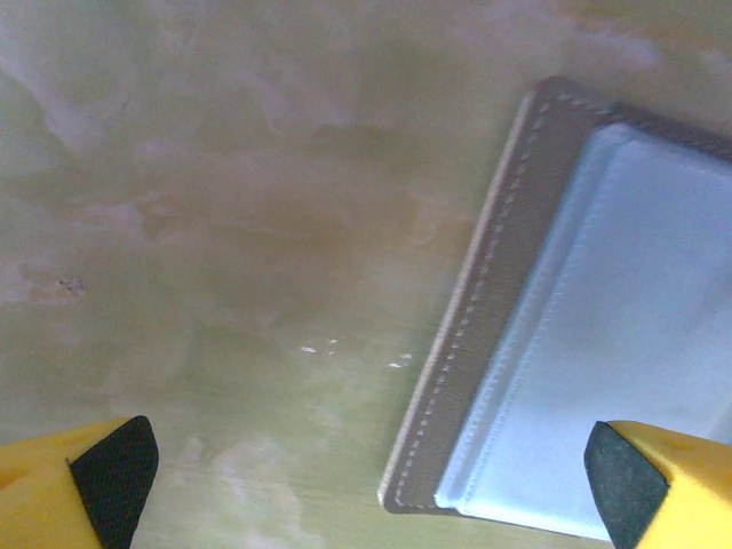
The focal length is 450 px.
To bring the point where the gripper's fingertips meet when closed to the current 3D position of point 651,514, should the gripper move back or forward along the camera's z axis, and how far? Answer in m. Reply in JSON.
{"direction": "back", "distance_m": 0.021}

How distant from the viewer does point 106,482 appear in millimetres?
78

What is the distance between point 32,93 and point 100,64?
0.01 m

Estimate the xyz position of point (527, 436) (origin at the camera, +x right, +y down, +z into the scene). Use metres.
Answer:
(0.037, 0.037, 0.103)

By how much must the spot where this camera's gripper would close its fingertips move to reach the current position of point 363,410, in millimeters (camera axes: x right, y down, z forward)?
(-2, 3, 14)

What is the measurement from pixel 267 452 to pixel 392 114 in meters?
0.08

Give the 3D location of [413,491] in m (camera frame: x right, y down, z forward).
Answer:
(0.012, 0.053, 0.110)

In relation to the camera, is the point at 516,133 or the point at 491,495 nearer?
the point at 516,133

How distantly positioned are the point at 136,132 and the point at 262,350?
0.05 metres

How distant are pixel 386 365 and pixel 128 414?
0.06m

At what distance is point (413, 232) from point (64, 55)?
0.07 metres

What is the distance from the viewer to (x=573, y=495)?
0.11m

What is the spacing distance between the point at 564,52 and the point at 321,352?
79 mm

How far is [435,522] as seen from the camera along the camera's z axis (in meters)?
0.12

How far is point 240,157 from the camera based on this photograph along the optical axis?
0.09m

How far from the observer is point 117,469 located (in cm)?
8.1

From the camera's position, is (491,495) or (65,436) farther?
(491,495)

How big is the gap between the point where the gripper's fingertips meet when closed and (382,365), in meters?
0.01

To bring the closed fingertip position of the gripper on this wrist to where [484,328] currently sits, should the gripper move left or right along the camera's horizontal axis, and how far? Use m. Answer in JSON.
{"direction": "right", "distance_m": 0.024}

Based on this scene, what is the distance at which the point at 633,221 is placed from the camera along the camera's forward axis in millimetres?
86

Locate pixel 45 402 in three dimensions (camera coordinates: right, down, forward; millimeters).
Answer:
(-74, 29, 102)

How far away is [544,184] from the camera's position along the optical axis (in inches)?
3.37

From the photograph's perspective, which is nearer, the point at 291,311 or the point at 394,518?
the point at 291,311

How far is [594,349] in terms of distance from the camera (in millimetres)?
96

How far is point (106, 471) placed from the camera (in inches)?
3.07
